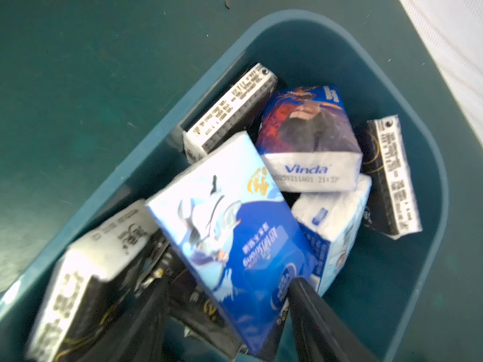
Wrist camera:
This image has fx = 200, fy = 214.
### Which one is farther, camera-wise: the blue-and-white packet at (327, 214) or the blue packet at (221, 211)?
blue-and-white packet

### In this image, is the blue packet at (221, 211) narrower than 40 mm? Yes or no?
no

